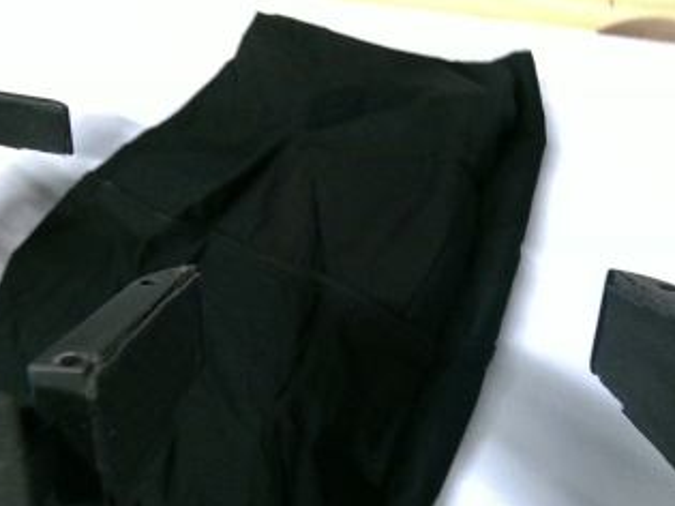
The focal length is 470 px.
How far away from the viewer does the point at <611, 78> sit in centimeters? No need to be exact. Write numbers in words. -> sixteen centimetres
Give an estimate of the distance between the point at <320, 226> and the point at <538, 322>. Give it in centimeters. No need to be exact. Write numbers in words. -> seven centimetres
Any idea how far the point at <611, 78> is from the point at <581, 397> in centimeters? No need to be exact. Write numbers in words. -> eleven centimetres
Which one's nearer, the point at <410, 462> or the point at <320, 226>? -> the point at <410, 462>
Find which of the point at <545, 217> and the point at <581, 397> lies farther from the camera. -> the point at <545, 217>
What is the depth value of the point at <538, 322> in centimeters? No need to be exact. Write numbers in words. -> thirteen centimetres
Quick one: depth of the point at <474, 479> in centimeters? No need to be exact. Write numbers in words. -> twelve centimetres
